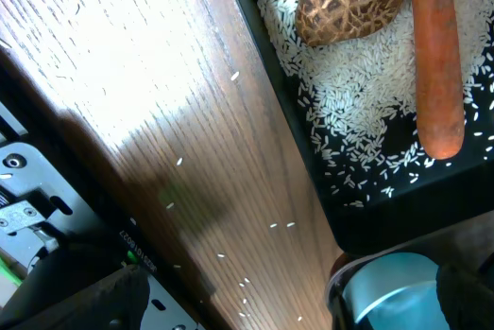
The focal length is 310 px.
what's the forward distance to the black tray at pixel x=459, y=190 from the fingertips along the tool axis
1) 14.1 centimeters 2) 65.3 centimeters 3) 30.3 centimeters

1

Check: the black tray at pixel x=459, y=190 lies to the left of the end effector?
1) Yes 2) No

2

Break down the path from the hand to the carrot at pixel x=440, y=128 into its three gripper-frame parts.
1) 9.3 centimeters to the right / 1.2 centimeters up / 11.5 centimeters forward 2) 9.3 centimeters to the left / 1.2 centimeters up / 11.5 centimeters forward

1

